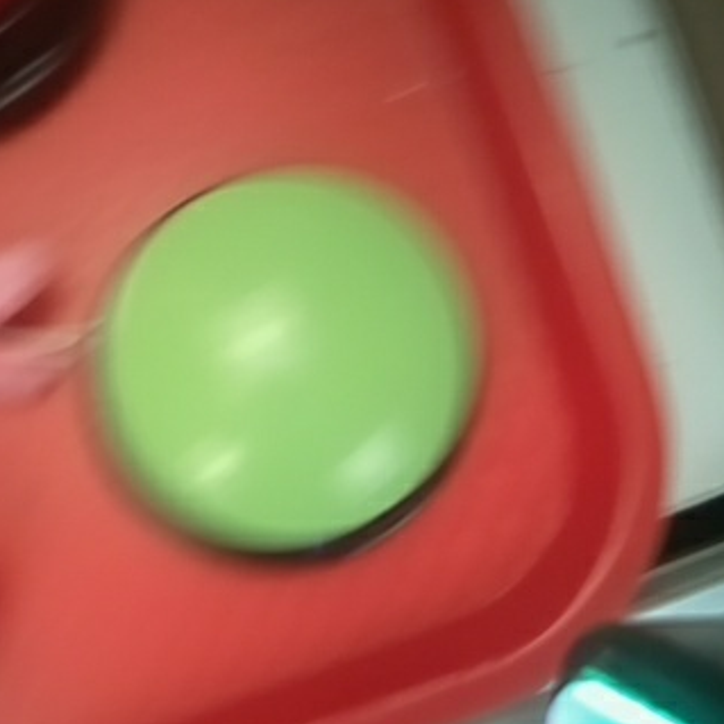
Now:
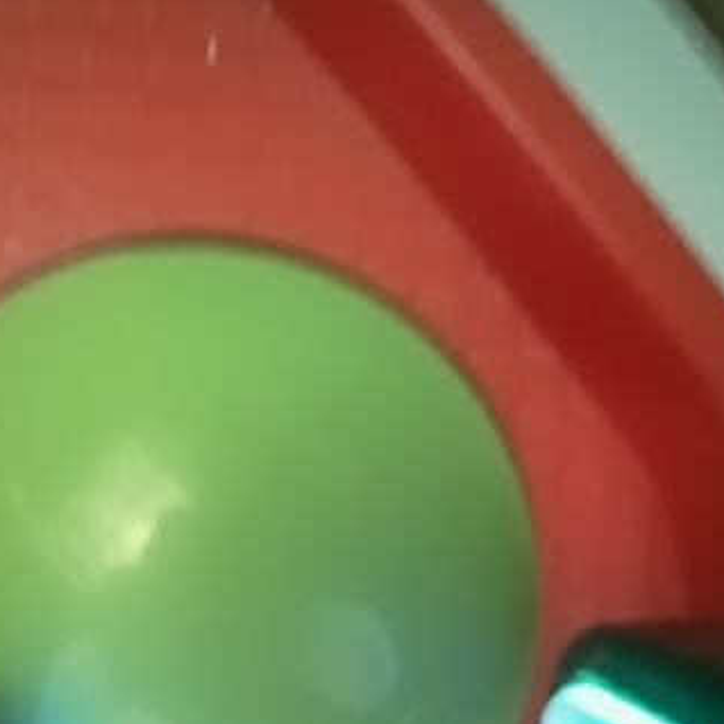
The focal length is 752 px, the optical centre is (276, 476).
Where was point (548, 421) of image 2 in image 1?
[527, 373]
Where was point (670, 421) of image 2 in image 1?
[595, 391]
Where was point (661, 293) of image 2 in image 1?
[608, 307]
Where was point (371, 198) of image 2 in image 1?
[474, 205]
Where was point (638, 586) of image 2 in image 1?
[545, 496]
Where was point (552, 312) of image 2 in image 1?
[552, 306]
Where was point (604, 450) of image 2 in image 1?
[555, 405]
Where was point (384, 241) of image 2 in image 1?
[472, 232]
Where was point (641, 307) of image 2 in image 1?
[595, 311]
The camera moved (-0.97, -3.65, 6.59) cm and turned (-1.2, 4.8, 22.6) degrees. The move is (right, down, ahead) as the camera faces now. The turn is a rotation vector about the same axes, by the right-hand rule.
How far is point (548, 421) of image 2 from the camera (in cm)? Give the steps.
In image 1: (527, 373)
Lens distortion: small
Corrected for the turn = (527, 373) rotated by (1.2, -4.8, -22.6) degrees = (401, 285)
Disparity in x = 401 - 548 = -147 px
Pixels from centre = 401 - 276 = 125 px
Depth = (focal length · move right - pixels from centre · move ahead) / disparity = (752 · (-0.97) - 125 · 6.59) / (-147) = (-729.44 - 823.75) / (-147) = -1553.19 / (-147) = 10.6 cm
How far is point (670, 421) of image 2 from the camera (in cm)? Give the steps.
In image 1: (595, 391)
Lens distortion: too large to triangulate
Depth by eye ≈ 9.7 cm
